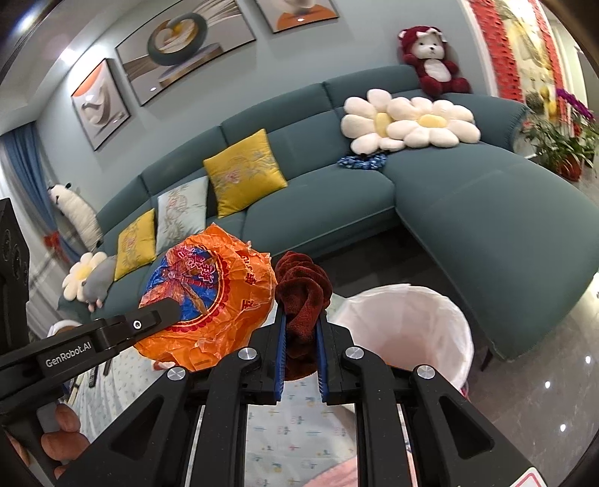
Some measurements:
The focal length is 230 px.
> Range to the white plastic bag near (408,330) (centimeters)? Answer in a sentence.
The distance between the lens and the white plastic bag near (408,330) is 45.7 centimeters.
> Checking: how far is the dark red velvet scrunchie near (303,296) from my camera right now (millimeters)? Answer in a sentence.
The estimated depth of the dark red velvet scrunchie near (303,296) from the camera is 111 millimeters.
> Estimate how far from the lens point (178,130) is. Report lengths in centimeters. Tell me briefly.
Point (178,130) is at a depth of 132.2 centimeters.
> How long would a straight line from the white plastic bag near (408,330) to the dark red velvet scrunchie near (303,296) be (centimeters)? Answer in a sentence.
As the crow flies, the white plastic bag near (408,330) to the dark red velvet scrunchie near (303,296) is 44.6 centimeters.
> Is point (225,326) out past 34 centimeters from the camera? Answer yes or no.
No.
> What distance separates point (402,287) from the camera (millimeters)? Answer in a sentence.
From where the picture was taken, point (402,287) is about 413 millimeters away.
